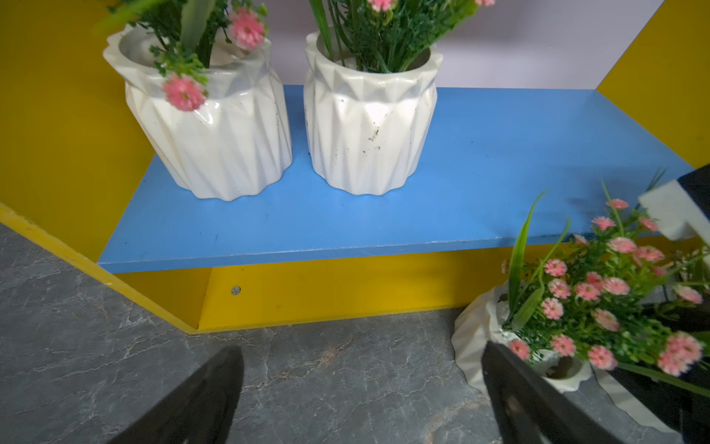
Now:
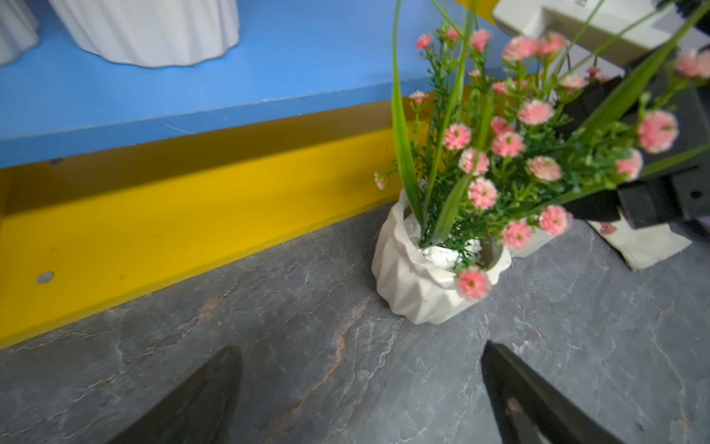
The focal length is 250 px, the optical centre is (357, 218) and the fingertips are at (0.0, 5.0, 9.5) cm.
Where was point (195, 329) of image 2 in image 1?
[316, 370]
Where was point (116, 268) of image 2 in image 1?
[277, 299]
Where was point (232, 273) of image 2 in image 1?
[349, 329]
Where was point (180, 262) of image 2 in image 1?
[315, 307]
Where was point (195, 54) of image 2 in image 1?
[386, 189]
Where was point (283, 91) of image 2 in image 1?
[447, 234]
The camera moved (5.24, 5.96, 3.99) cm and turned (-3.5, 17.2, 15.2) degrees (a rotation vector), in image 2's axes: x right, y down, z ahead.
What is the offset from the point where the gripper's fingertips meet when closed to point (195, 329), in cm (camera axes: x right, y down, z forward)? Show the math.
Match in image 1: (316, 370)
Lens distortion: small
Without the rotation = (316, 370) rotated by (3.5, -17.2, -15.2) degrees = (280, 376)
Parallax in x = 280 - 195 = 85 px
Pixels from centre = 280 - 357 = -77 px
Depth = (focal length · move right - pixels from centre · move ahead) / parallax = (250 · 5.24 - (-77) · 3.99) / 85 = (1310 - (-307.23)) / 85 = 1617.23 / 85 = 19.0 cm
Right of the camera ≈ -12.4 cm
Down from the camera ≈ 8.0 cm
From the fingertips = (right, down, depth) - fingertips = (-12.4, 8.0, 19.0) - (0.0, 5.0, 9.5) = (-12.4, 3.0, 9.5) cm
Between the fingers? no
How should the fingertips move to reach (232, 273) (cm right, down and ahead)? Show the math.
Match in image 1: (349, 329)
Lens distortion: small
Without the rotation = (349, 329) rotated by (3.5, -17.2, -15.2) degrees = (302, 323)
Parallax in x = 302 - 232 = 70 px
Pixels from centre = 302 - 357 = -55 px
Depth = (focal length · move right - pixels from centre · move ahead) / parallax = (250 · 5.24 - (-55) · 3.99) / 70 = (1310 - (-219.45)) / 70 = 1529.45 / 70 = 21.8 cm
Right of the camera ≈ -10.9 cm
Down from the camera ≈ 4.5 cm
From the fingertips = (right, down, depth) - fingertips = (-10.9, 4.5, 21.8) - (0.0, 5.0, 9.5) = (-10.9, -0.5, 12.3) cm
Between the fingers? no
